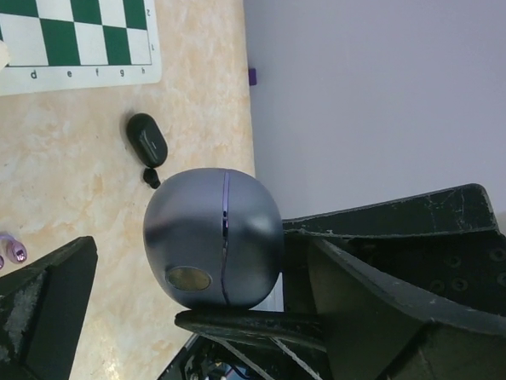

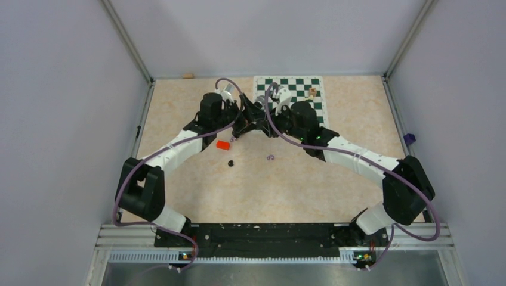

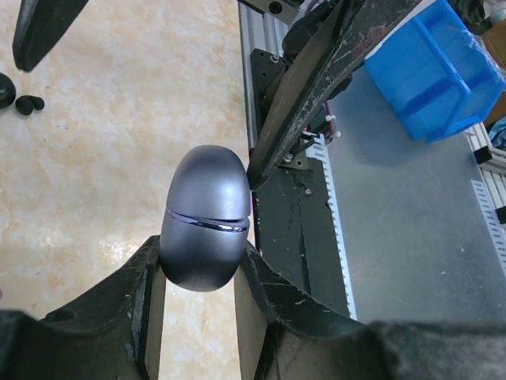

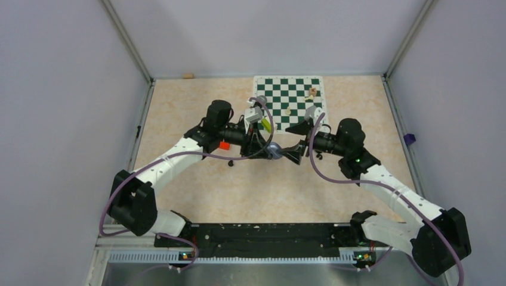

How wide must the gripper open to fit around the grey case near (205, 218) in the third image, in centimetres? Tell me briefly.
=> About 2.6cm across.
